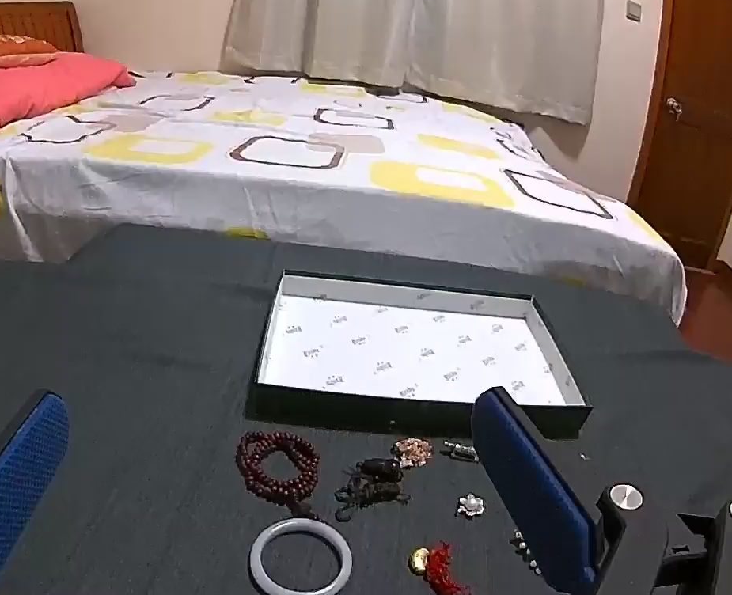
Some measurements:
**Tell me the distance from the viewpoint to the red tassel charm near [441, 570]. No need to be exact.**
305 millimeters

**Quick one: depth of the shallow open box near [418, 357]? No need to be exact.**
528 millimeters

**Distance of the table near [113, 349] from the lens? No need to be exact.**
449 millimeters

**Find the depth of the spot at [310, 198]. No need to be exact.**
776 millimeters

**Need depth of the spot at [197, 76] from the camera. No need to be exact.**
1867 millimeters

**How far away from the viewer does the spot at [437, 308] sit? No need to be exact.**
612 millimeters

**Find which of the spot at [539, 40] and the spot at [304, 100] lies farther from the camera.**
the spot at [539, 40]

